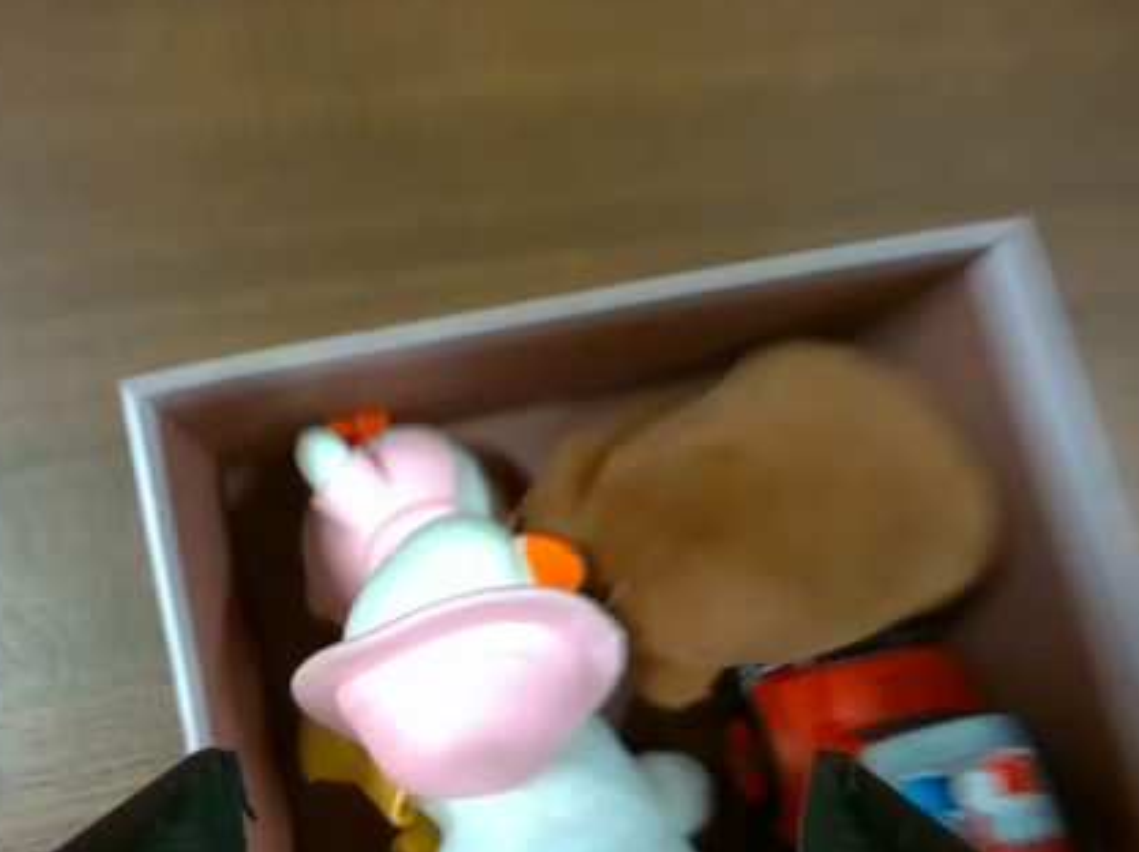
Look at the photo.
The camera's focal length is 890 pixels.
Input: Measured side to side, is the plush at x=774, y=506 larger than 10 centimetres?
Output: no
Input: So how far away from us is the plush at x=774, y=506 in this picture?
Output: approximately 186 millimetres
